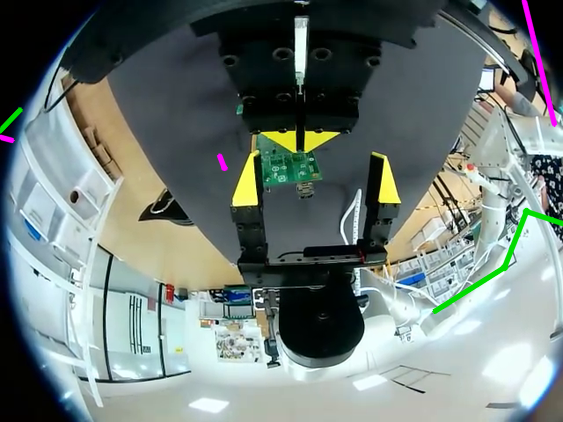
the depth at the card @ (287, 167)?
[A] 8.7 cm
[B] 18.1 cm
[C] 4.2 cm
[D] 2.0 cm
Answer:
[B] 18.1 cm
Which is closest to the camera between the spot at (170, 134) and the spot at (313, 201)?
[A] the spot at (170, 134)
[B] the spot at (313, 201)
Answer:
[A] the spot at (170, 134)
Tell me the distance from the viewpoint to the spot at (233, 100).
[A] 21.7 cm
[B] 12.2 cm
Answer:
[A] 21.7 cm
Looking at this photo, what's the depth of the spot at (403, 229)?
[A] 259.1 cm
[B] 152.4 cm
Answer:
[A] 259.1 cm
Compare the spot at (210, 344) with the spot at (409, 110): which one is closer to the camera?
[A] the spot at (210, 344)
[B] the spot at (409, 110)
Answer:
[B] the spot at (409, 110)
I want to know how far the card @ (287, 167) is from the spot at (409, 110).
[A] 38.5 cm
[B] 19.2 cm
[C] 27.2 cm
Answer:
[C] 27.2 cm
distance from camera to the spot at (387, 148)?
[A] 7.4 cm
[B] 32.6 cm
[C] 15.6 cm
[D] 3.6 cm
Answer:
[B] 32.6 cm
